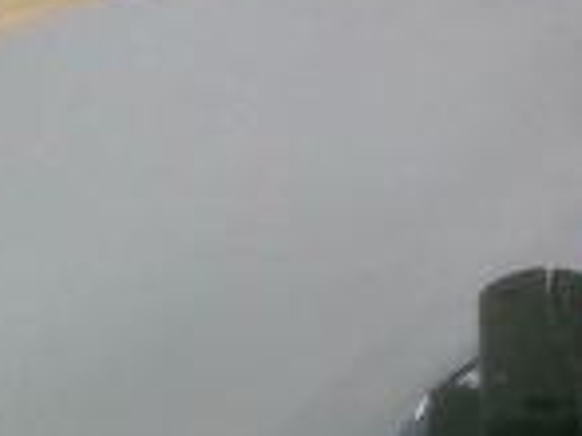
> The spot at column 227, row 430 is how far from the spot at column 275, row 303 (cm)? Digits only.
2.9
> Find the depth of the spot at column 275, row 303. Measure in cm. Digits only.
16.6
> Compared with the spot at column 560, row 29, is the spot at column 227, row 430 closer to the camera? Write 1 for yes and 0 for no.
1
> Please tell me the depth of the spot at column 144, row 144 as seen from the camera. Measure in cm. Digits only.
20.8
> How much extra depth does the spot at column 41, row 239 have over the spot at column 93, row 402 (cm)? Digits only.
3.4
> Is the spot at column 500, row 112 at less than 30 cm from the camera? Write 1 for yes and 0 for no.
1
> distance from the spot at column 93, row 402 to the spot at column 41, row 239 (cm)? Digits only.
4.6
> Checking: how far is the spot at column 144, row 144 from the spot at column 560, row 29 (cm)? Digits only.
11.0
